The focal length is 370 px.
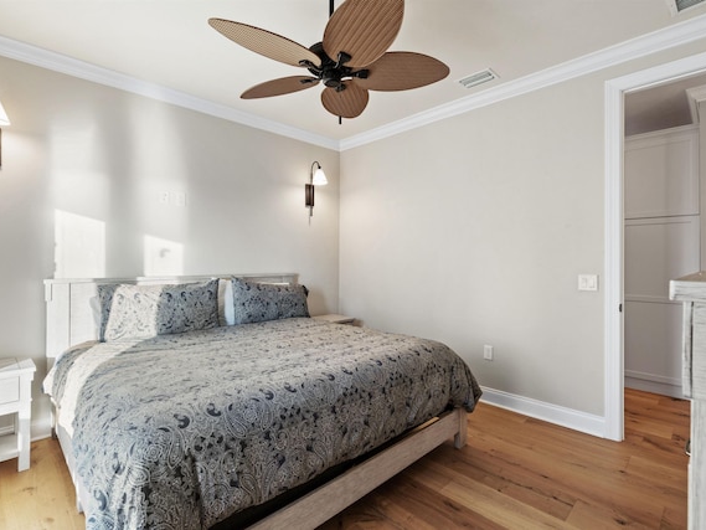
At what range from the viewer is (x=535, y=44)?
2.39 m

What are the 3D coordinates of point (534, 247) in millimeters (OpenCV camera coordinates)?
(1410, -135, 2864)

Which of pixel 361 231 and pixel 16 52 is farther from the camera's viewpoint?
pixel 361 231

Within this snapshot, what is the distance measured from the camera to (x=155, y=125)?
3021 millimetres

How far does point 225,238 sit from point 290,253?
0.75m

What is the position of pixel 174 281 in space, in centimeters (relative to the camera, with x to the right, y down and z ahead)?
(-149, 13, 308)

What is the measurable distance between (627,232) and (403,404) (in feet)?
10.4

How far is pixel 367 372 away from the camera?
183 centimetres

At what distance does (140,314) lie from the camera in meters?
2.50

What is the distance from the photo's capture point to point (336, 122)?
371 centimetres

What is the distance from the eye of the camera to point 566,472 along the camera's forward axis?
6.96ft

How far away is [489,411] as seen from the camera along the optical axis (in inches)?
117

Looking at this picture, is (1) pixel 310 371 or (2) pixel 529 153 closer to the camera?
(1) pixel 310 371

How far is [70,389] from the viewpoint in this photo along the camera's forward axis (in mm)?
1863

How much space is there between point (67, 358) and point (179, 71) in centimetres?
212

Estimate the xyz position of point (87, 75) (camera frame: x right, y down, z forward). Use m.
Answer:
(-1.93, -1.38, 2.68)

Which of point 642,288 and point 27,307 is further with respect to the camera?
point 642,288

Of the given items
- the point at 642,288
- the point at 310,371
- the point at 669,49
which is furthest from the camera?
the point at 642,288

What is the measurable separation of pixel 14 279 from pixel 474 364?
3.48 metres

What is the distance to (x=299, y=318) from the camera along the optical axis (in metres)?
3.27

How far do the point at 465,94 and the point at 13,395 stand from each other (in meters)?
3.75

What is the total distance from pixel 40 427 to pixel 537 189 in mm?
3957

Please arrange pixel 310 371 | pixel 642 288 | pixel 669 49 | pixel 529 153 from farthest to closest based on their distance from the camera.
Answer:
pixel 642 288, pixel 529 153, pixel 669 49, pixel 310 371
